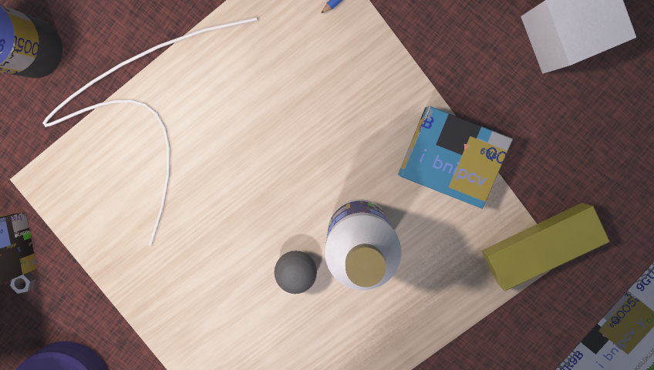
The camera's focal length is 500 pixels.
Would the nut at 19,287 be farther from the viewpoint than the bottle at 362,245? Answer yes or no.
Yes.
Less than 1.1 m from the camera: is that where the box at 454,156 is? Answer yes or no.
Yes.
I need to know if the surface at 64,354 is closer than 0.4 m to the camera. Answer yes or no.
No.
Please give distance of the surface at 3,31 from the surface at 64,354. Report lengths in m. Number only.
0.314
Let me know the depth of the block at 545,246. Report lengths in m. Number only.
0.487
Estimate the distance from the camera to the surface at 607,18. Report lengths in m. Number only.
0.432
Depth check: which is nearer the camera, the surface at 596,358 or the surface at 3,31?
surface at 3,31
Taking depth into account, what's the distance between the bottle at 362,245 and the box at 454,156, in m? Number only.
0.157
